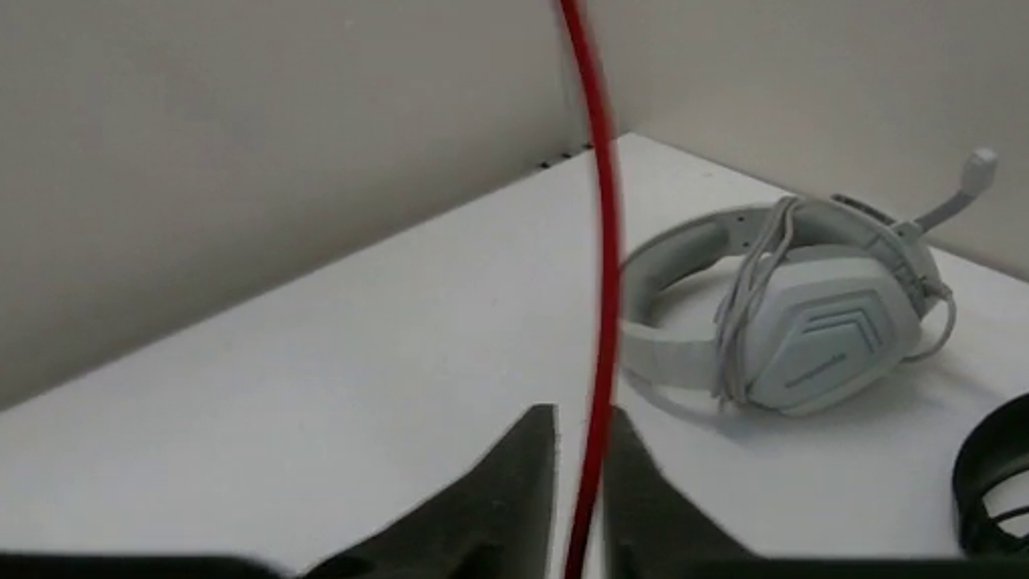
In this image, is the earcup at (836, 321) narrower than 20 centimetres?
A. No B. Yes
B
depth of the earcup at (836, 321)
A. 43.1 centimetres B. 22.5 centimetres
A
